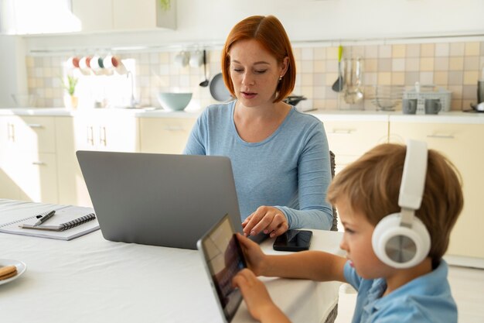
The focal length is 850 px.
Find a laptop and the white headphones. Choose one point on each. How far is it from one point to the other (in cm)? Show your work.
Laptop: pixel (159, 195), depth ≈ 177.5 cm
White headphones: pixel (404, 224), depth ≈ 148.1 cm
Difference across the image ≈ 45.7 cm
Depth difference = 177.5 - 148.1 = 29.4 cm
Straight-line distance = √(difference across the image² + depth difference²) = √(45.7² + 29.4²) = 54.3 cm
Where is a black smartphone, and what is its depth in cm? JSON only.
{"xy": [293, 241], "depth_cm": 181.6}
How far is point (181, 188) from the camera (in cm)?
175.8
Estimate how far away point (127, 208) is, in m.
1.813
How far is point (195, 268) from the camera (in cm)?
172.5
